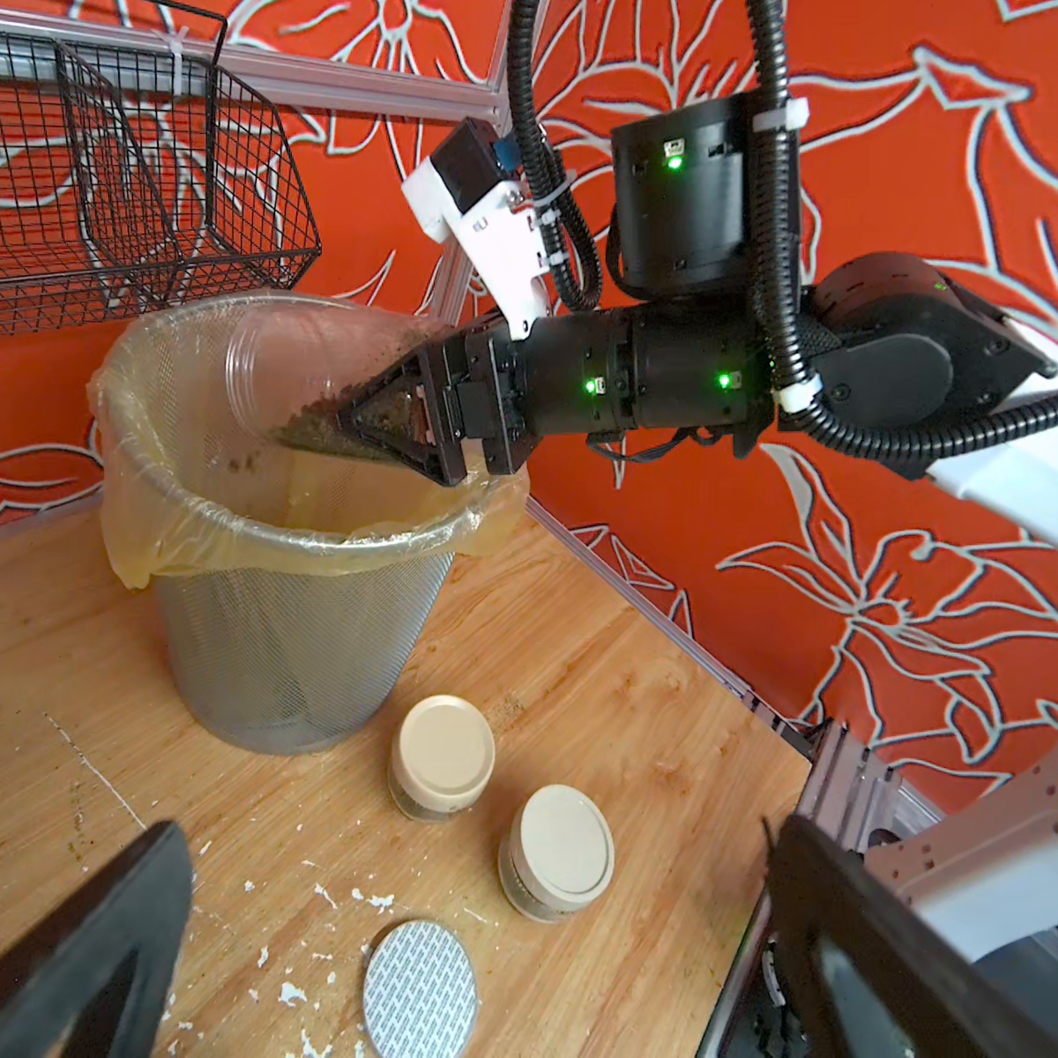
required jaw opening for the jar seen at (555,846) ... 9.5 centimetres
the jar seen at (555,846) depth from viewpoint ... 45.0 centimetres
